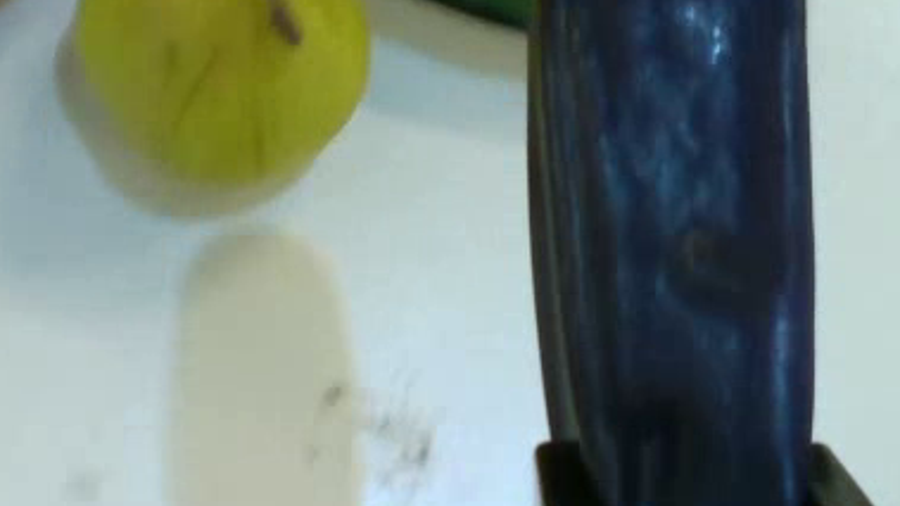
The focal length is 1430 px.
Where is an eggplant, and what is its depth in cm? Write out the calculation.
Pixel: (668, 48)
Opposite edges: (534, 234), (811, 226)
Size in the image = √((811 − 534)² + (234 − 226)²) = 277 px
Real size ≈ 3.2 cm
Distance = focal length × real size ÷ size in the image = 1430 × 3.2 ÷ 277 = 16.5 cm
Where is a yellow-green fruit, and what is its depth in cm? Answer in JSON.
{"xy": [219, 24], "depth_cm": 34.9}
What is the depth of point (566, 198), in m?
0.17
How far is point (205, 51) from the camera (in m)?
0.35
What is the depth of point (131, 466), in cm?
38.7
